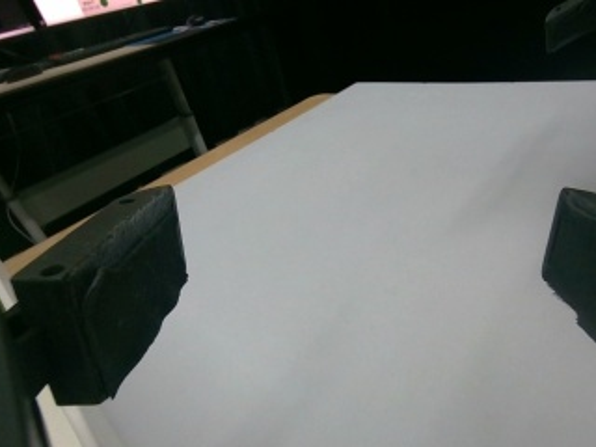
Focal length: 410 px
Q1. Estimate, in the real 3D scene, the distance from the spot at (583,205) to the spot at (310,311). Answer in cm. Leave out the unit.
A1. 19.6

Q2. Given the spot at (479,149) and the spot at (310,311), return the one closer to the camera.
A2. spot at (310,311)

Q3. Guess how far the spot at (561,334) is from the lens. Answer in cm. Leave out the unit.
A3. 19.5

Q4. Distance between the spot at (479,149) and the spot at (436,395) please
Answer in cm. Leave out the unit.
A4. 26.5

Q5. Is the spot at (423,272) in excess of 50 centimeters from the lens? Answer yes or no.
A5. no

Q6. how far the spot at (155,81) from the spot at (423,272)
Answer in cm. Leave out the unit.
A6. 211.6

Q7. Next: depth of the spot at (155,81) minus depth of the spot at (436,395). Answer in cm. Leave out the unit.
A7. 189.0

Q8. How far is the spot at (583,205) from me, looking through this camera? Answer in cm. Leave out the unit.
A8. 7.6

